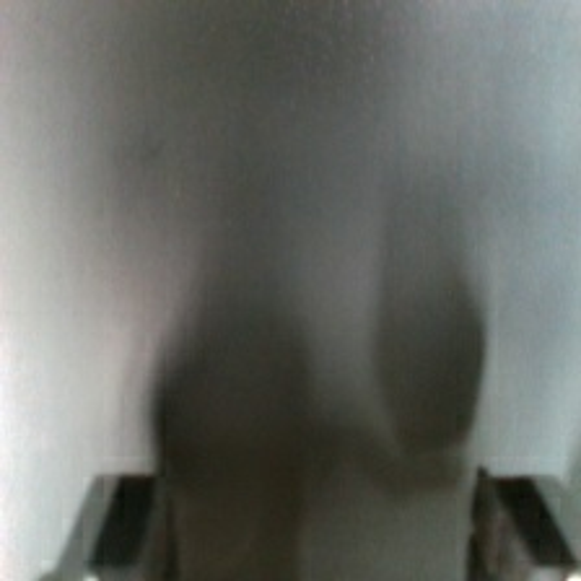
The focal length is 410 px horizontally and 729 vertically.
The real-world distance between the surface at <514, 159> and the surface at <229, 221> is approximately 0.056m.
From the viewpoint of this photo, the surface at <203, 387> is 0.086m away.
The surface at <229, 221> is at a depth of 0.078m.
